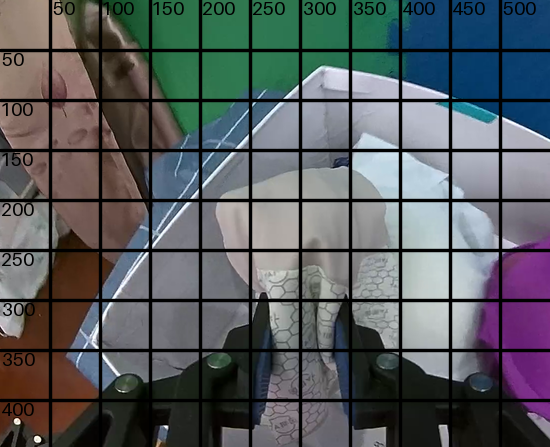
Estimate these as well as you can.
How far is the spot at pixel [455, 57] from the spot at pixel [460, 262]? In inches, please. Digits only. 10.3
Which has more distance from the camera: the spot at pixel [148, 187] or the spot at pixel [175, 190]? spot at pixel [148, 187]
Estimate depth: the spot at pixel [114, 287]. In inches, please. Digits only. 10.5
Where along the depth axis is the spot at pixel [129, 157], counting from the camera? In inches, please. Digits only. 23.9
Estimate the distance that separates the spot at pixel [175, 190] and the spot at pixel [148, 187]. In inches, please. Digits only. 12.9
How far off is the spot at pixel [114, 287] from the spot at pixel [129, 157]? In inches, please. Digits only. 16.8
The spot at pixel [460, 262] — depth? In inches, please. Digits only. 5.8
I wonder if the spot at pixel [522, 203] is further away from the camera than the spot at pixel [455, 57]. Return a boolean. false
